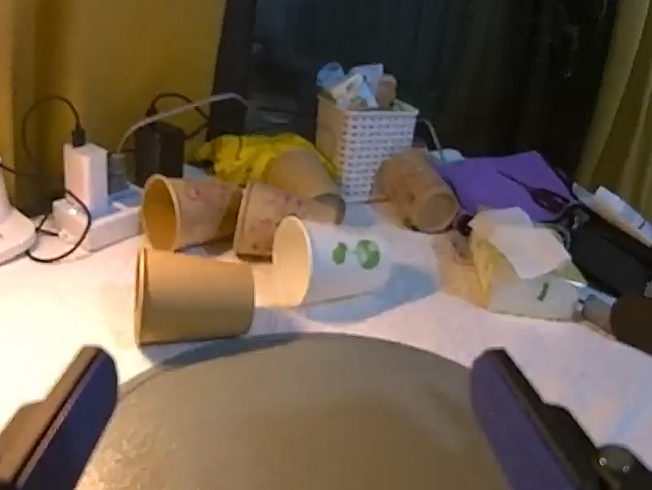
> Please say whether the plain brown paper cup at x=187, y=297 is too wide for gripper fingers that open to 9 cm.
no
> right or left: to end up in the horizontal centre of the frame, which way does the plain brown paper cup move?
right
